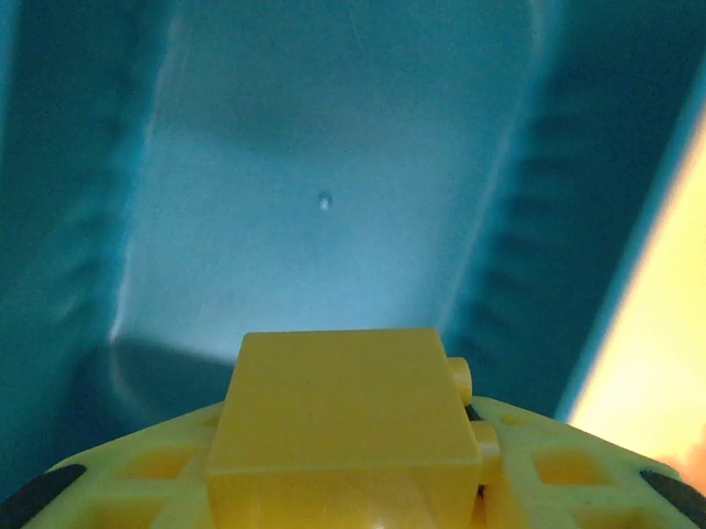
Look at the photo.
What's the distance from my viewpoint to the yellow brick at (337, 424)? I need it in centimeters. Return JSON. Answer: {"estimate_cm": 6.0}
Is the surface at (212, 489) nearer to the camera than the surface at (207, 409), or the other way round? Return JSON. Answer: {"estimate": "surface at (212, 489)"}
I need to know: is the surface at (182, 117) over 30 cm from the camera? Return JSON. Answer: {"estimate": false}
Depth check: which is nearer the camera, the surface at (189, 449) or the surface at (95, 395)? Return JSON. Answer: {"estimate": "surface at (189, 449)"}
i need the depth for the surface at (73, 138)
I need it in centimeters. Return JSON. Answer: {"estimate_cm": 11.6}
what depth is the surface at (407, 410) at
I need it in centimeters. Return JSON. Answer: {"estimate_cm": 6.2}
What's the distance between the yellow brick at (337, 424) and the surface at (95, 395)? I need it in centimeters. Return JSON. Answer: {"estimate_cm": 13.9}
